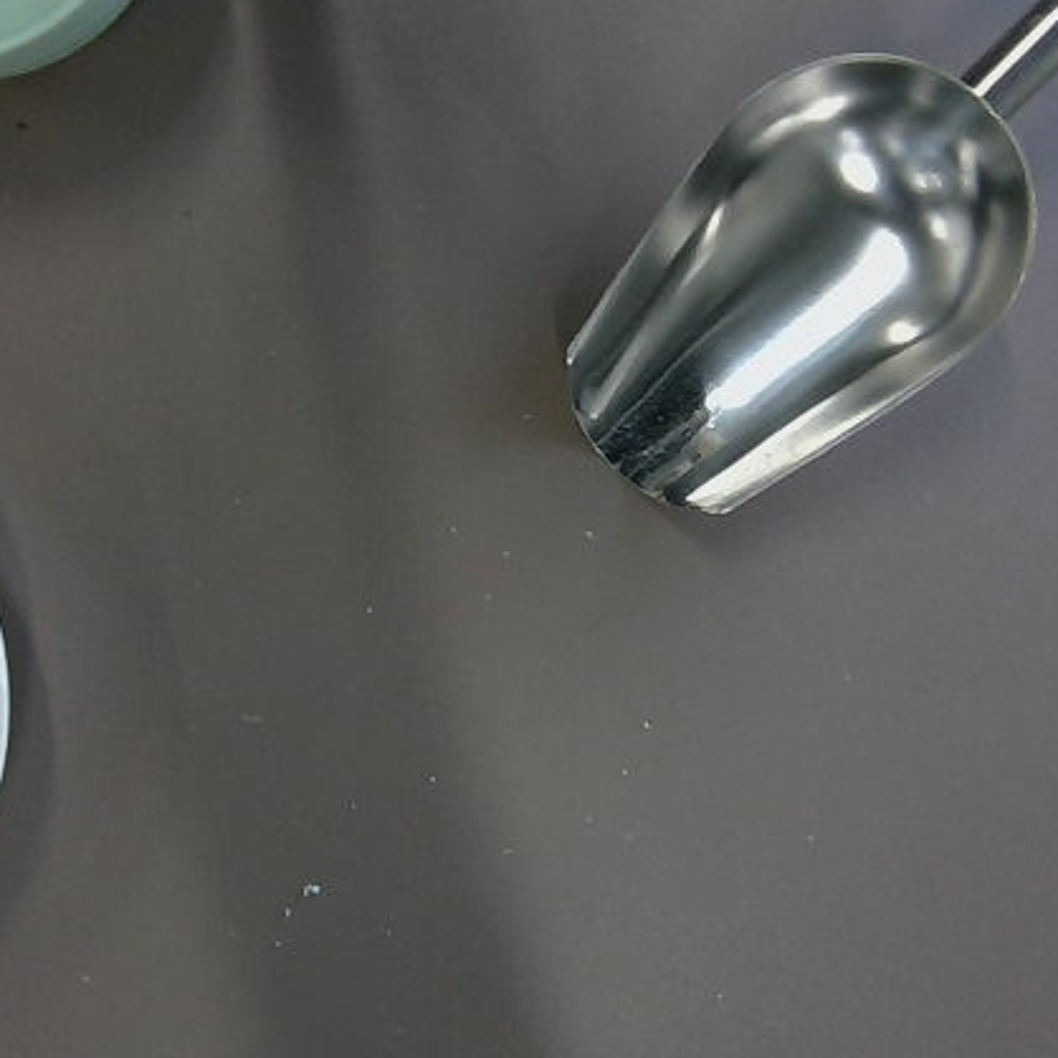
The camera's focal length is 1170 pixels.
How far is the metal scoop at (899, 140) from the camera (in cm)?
33.4
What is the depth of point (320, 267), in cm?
38.7
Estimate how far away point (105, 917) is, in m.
0.378
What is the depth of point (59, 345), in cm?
39.1
